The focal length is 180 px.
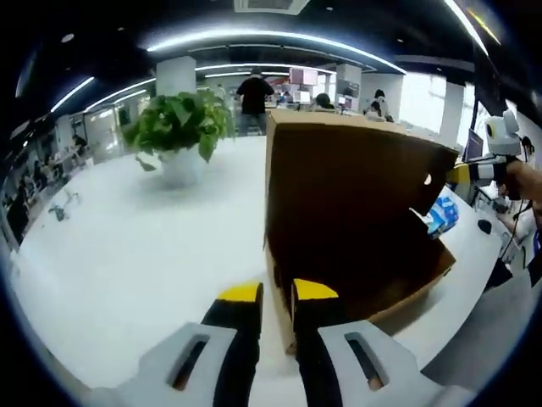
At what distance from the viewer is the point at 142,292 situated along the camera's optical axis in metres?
0.217

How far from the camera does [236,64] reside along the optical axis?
15.020 feet

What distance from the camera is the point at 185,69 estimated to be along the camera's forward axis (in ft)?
12.194

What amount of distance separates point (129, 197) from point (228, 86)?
5.929m

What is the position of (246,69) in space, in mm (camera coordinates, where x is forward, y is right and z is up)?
(4727, -1057, 4436)

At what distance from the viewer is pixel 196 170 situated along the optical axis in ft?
1.713

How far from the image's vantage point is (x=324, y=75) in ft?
16.197

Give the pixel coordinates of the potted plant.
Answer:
[179,127]

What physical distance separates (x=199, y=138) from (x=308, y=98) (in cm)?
336.2

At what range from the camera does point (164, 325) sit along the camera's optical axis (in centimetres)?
18.0

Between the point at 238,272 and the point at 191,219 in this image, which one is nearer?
the point at 238,272

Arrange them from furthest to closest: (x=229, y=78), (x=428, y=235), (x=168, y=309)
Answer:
(x=229, y=78), (x=428, y=235), (x=168, y=309)

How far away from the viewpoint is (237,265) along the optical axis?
0.960 feet

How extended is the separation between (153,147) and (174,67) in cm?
565.3

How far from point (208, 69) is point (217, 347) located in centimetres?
667.3

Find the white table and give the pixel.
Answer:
[127,254]

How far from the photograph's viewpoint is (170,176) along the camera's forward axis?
1.639 ft

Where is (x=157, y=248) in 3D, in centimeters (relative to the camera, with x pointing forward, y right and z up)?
(30.4, -25.2, -9.8)

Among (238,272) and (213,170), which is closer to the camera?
(238,272)
